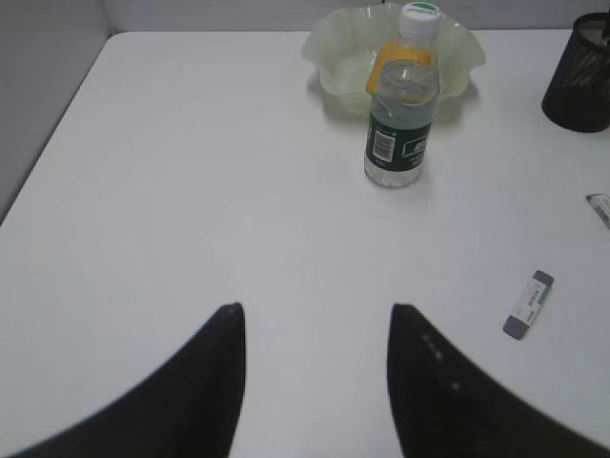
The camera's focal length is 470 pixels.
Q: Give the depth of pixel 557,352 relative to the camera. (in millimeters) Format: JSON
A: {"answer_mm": 359}
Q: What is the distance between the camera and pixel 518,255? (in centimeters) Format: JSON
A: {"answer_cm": 41.8}
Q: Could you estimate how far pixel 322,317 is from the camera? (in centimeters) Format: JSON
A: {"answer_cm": 38.0}
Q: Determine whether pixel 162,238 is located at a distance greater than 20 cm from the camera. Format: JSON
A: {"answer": true}
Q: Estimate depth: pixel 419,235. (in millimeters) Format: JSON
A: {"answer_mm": 434}
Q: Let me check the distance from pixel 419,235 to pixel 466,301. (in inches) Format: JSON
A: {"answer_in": 2.9}
